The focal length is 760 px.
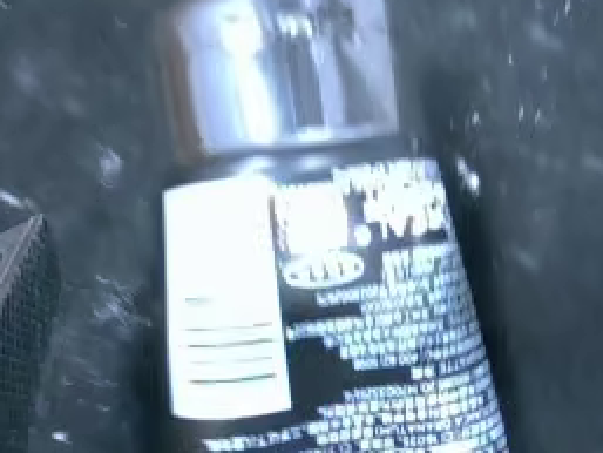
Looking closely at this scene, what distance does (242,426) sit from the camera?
0.116 metres

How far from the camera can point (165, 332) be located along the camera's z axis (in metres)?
0.122

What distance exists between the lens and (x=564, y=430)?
149mm

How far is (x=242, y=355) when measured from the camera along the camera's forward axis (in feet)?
0.378

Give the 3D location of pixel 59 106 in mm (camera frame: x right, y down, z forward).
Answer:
(-51, -25, 160)

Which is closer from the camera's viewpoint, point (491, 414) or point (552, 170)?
point (491, 414)

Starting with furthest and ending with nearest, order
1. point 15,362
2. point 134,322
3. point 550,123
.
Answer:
1. point 550,123
2. point 134,322
3. point 15,362

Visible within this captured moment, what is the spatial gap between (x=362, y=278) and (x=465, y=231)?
5.2 cm

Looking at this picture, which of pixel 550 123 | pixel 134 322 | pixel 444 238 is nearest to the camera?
pixel 444 238

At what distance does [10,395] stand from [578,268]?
0.380 ft

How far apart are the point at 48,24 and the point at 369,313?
10.0 centimetres

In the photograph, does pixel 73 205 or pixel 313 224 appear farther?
pixel 73 205

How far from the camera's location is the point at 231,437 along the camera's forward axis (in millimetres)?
116

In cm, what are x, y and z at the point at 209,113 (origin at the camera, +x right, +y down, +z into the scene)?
(-1.4, -1.7, 11.7)

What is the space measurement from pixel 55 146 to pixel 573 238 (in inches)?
4.37

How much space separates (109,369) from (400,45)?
94 mm

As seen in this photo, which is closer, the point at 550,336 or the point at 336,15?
the point at 336,15

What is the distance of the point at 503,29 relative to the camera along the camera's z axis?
177 millimetres

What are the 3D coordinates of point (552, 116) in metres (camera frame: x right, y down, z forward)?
(0.056, -0.024, 0.171)

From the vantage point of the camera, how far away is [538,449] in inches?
5.82

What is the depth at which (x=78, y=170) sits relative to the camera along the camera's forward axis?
0.156 meters

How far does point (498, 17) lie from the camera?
17.7 cm

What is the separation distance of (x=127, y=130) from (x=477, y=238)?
0.253ft
